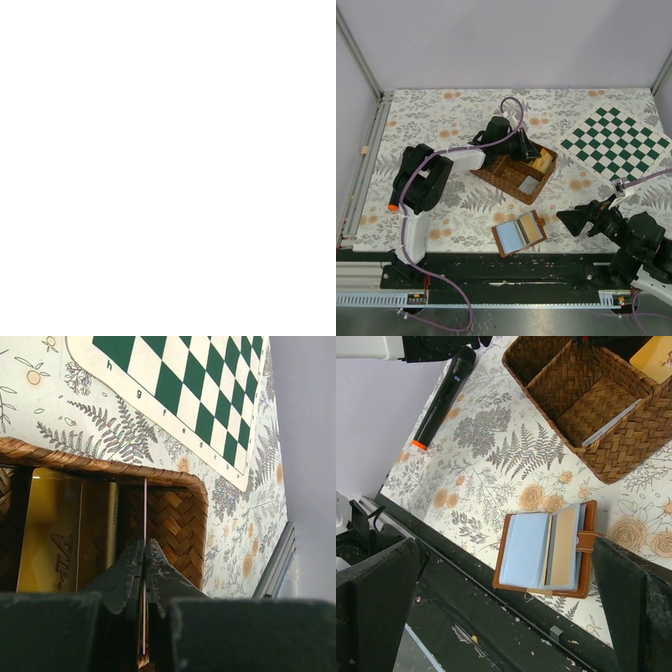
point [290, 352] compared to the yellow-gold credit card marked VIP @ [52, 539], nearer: The yellow-gold credit card marked VIP @ [52, 539].
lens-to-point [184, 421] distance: 305 mm.
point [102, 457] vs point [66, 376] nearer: Point [66, 376].
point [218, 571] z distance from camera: 394 mm.
